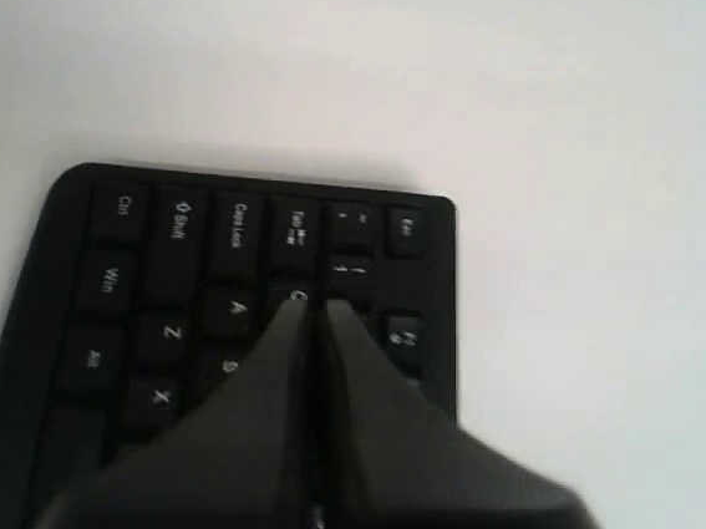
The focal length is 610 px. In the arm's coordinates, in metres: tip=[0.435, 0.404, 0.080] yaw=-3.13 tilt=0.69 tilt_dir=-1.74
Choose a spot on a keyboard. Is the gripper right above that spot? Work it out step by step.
Keyboard: pixel (156, 276)
Going straight down, the gripper lands at: (266, 388)
Gap right in the image ≈ -0.038 m
Gap up in the image ≈ 0.033 m
Image right, in the arm's axes = (cos(yaw), sin(yaw)) = (cos(-3.13), sin(-3.13)) = (-1.000, -0.012)
Image up, in the arm's axes = (-sin(yaw), cos(yaw)) = (0.012, -1.000)
Move = gap right · image right + gap up · image up = -0.038 · (-1.000, -0.012) + 0.033 · (0.012, -1.000) = (0.038, -0.033) m
Target = tip + move = (0.435, 0.404) + (0.038, -0.033) = (0.473, 0.371) m
Length of the move = √(0.038² + (-0.033)²) = 0.050 m
Lined up (within 0.02 m)? 0.050 ≥ 0.02, so no
